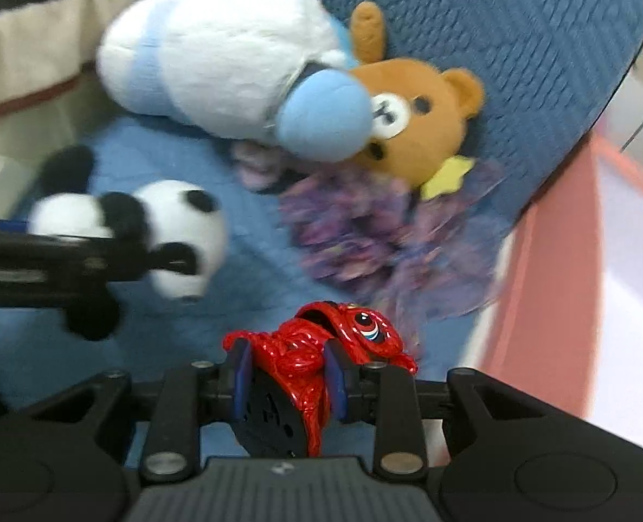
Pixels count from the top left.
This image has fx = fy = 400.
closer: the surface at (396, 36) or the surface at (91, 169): the surface at (91, 169)
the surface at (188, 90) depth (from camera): 23 cm
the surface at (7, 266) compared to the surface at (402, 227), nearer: the surface at (7, 266)
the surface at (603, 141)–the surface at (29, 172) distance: 47 cm
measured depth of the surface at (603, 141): 27 cm
